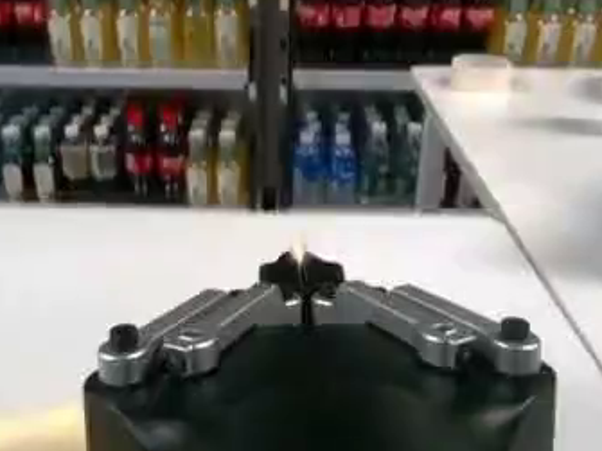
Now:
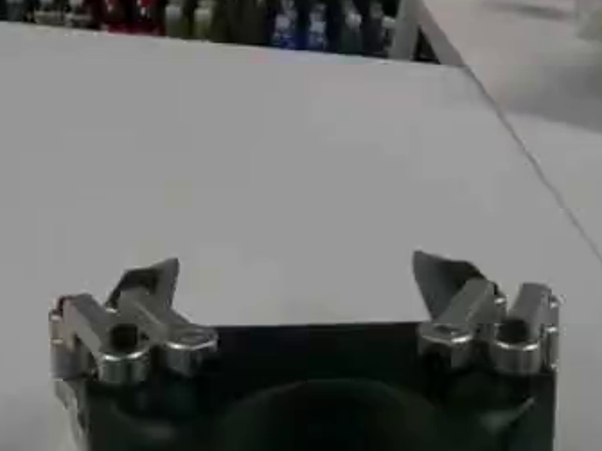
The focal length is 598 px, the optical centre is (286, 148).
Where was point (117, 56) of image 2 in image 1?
[128, 242]
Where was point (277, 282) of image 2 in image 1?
out of view
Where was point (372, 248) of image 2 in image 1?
out of view
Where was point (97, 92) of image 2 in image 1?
[106, 296]
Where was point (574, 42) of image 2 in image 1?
out of view
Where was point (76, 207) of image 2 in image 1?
out of view
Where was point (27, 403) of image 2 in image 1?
out of view
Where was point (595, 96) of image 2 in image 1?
out of view
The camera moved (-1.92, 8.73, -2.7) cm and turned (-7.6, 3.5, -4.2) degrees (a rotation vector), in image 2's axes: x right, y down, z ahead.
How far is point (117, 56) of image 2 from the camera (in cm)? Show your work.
Match in image 1: (128, 242)
Lens distortion: small
Corrected for the turn = (128, 242) rotated by (7.6, -3.5, 4.2) degrees = (86, 150)
Disparity in y = 150 - 56 = 94 px
Pixels from centre = 150 - 148 = 2 px
Depth = (focal length × move down - pixels from centre × move ahead) / disparity = (598 × 8.73 - 2 × (-2.7)) / 94 = (5220.54 - (-5.4)) / 94 = 5225.94 / 94 = 55.6 cm
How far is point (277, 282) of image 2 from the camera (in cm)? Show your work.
Match in image 1: out of view, so can't triangulate
Depth by eye ≈ 31.9 cm
